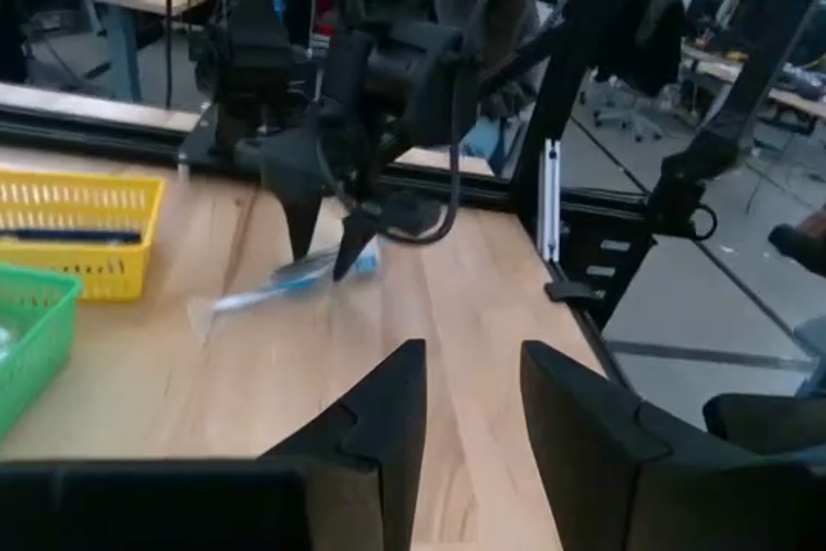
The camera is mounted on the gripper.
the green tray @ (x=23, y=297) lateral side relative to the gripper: left
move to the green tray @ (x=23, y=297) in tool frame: left by 27.4 cm / down by 6.3 cm / forward by 19.6 cm
